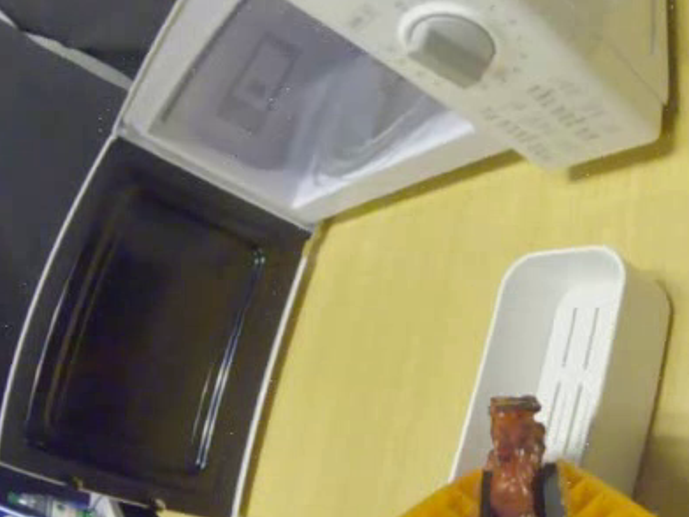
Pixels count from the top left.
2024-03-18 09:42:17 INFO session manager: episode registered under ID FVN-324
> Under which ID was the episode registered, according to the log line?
The episode was registered under ID FVN-324.
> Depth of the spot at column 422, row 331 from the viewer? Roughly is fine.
It's about 0.39 m away.
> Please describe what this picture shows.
A gripper with orange fingers holds a small reddish-brown bottle-shaped object above a white slotted container on a pale wooden surface, beside an open white microwave oven.
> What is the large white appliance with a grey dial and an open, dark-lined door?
It is a microwave oven.
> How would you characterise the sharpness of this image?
Rather soft and slightly blurry.
